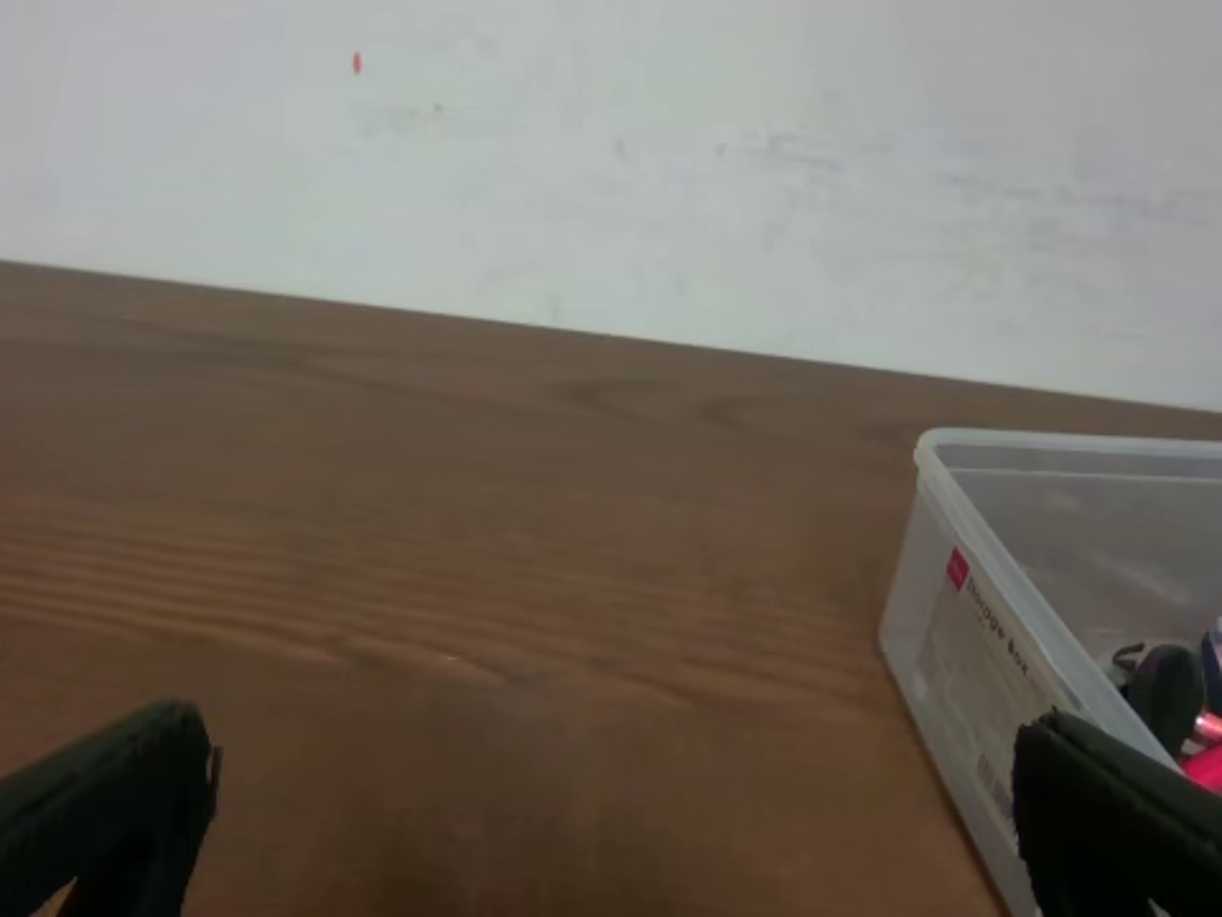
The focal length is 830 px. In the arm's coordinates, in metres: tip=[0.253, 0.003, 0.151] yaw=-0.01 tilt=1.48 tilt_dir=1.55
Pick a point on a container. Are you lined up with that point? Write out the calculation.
Container: at (1095, 543)
Going straight down, the gripper lands: below the image
Gap right in the image ≈ 0.226 m
Gap up in the image ≈ 0.228 m
Image right, in the arm's axes = (cos(yaw), sin(yaw)) = (cos(-0.01), sin(-0.01)) = (1.000, -0.010)
Image up, in the arm's axes = (-sin(yaw), cos(yaw)) = (0.010, 1.000)
Move = gap right × image right + gap up × image up = 0.226 × (1.000, -0.010) + 0.228 × (0.010, 1.000) = (0.228, 0.226) m
New position = tip + move = (0.253, 0.003) + (0.228, 0.226) = (0.481, 0.229) m
Length of the move = √(0.228² + 0.226²) = 0.321 m
Lined up (within 0.02 m)? 0.321 ≥ 0.02, so no
